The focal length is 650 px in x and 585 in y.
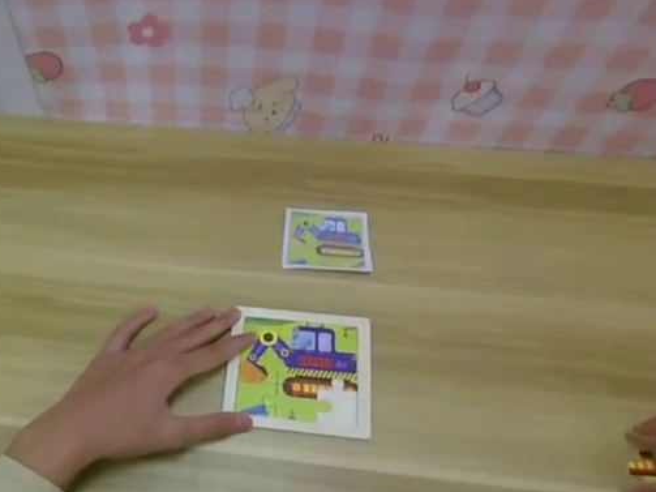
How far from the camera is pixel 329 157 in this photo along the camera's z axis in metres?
0.66

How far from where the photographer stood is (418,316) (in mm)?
551

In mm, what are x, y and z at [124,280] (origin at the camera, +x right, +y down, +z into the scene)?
(-171, 31, 534)

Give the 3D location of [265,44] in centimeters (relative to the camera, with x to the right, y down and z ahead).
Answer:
(-5.6, -19.1, 57.8)

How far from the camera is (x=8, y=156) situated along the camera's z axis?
0.59m

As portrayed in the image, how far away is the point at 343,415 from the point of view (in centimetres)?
48.9

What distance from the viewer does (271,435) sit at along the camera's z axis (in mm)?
468

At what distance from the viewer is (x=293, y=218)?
1.966 feet

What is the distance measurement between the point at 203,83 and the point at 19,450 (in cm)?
39.7

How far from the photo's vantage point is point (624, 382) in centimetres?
54.1

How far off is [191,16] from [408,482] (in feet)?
1.45

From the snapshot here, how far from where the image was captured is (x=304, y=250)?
1.899ft

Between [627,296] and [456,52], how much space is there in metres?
0.26

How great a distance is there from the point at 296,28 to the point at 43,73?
0.759ft

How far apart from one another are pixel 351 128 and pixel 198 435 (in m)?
0.36

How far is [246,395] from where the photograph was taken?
1.596 feet

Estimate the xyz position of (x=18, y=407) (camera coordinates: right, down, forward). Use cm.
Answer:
(-23.1, 13.6, 45.0)
